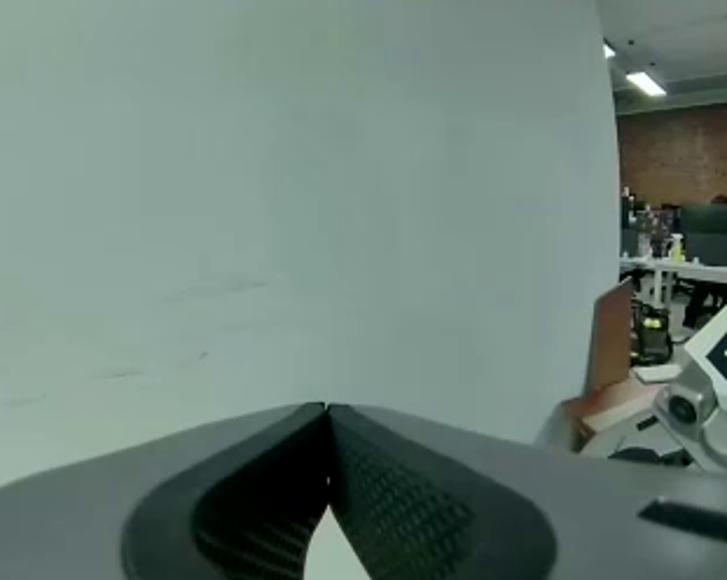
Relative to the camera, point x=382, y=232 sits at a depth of 22.7 inches.
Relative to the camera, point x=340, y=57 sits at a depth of 18.7 inches.
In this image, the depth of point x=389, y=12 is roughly 20.0 inches.
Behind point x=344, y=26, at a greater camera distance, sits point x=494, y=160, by 9.8 inches.
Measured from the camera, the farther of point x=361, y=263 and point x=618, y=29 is point x=618, y=29.
